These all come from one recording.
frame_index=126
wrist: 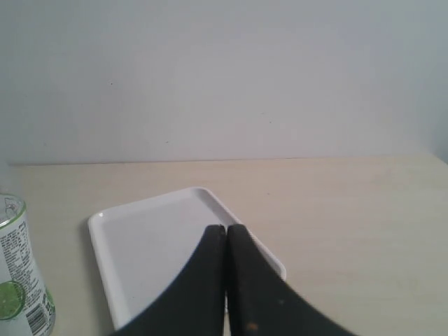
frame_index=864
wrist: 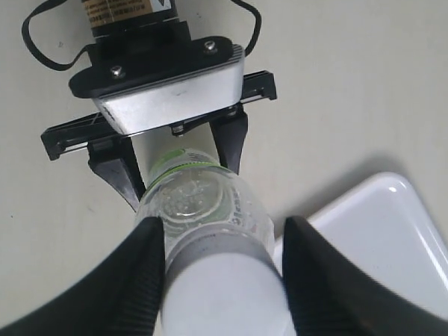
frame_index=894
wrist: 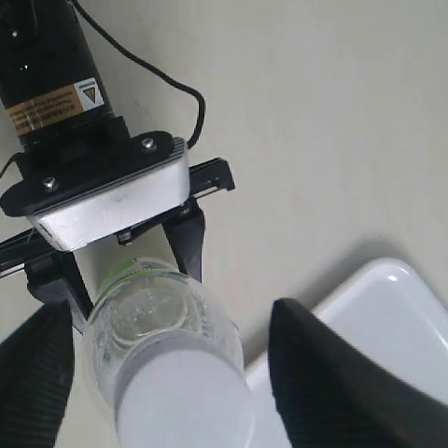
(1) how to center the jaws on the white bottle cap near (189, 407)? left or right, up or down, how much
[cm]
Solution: right by 0 / down by 2
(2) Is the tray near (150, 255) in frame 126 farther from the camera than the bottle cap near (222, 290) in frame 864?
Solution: yes
